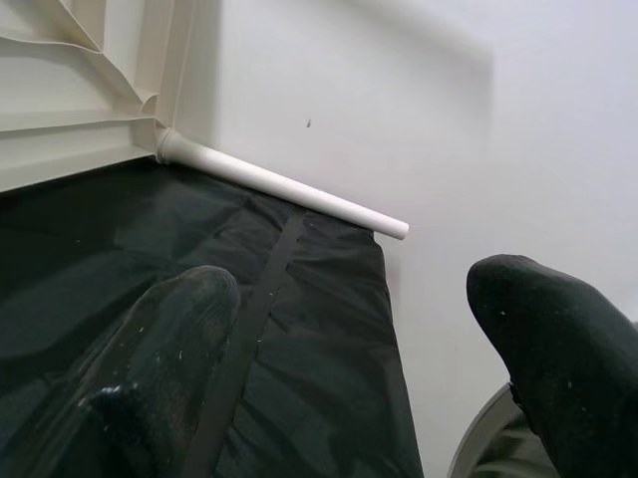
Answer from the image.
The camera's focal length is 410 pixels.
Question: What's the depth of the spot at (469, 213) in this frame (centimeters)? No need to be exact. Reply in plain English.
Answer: The spot at (469, 213) appears at a camera distance of 59 cm.

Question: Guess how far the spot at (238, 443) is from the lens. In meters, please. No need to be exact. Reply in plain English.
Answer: The spot at (238, 443) is at a depth of 0.18 m.

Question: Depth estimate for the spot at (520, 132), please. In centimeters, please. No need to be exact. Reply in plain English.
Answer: The camera is separated from the spot at (520, 132) by 56 cm.

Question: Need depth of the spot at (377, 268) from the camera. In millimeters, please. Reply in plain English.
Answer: The spot at (377, 268) has a depth from the camera of 442 mm.

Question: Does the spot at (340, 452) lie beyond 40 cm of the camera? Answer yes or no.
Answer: no

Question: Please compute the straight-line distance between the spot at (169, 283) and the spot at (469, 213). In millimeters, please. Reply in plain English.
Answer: The estimated distance from the spot at (469, 213) to the spot at (169, 283) is 569 mm.

